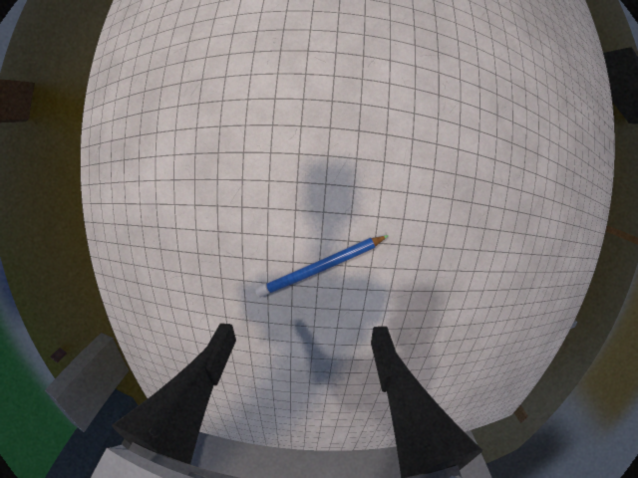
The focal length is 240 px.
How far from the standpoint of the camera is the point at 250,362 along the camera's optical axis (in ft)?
0.719

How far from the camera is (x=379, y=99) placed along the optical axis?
14.9cm

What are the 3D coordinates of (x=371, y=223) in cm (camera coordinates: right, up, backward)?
(3.9, 1.2, -17.6)

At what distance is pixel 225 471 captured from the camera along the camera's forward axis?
12.26 inches

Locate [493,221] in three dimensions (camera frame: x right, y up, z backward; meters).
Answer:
(0.157, 0.016, -0.174)

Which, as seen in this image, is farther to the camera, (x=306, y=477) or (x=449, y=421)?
(x=306, y=477)

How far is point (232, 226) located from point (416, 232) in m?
0.143

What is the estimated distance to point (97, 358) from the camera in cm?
101.9

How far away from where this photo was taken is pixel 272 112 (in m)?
0.153

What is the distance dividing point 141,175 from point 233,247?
0.109m

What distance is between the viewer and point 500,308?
20.2cm

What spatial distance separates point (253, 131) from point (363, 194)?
0.092 metres

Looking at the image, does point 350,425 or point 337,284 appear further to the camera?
point 350,425

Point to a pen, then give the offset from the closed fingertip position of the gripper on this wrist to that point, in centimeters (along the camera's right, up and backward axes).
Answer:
[319,266], offset (0.9, 2.6, -7.0)

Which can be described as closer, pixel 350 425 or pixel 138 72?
pixel 138 72

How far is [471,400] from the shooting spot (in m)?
0.253

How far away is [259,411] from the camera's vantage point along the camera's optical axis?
248 millimetres

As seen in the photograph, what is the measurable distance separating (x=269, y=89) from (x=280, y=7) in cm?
7.9
